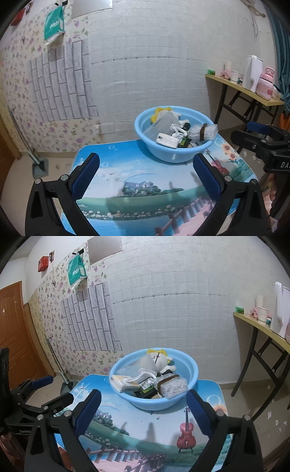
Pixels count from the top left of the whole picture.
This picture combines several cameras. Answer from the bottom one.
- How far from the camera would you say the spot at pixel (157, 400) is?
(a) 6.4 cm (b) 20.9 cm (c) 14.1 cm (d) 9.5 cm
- b
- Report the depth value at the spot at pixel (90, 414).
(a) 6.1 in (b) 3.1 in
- b
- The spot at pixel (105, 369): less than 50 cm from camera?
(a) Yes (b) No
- b
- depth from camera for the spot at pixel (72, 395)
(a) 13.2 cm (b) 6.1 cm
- a
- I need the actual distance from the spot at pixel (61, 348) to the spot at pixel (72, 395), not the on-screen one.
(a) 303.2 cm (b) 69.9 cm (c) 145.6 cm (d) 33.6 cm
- c
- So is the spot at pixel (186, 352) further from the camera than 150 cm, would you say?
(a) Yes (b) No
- b
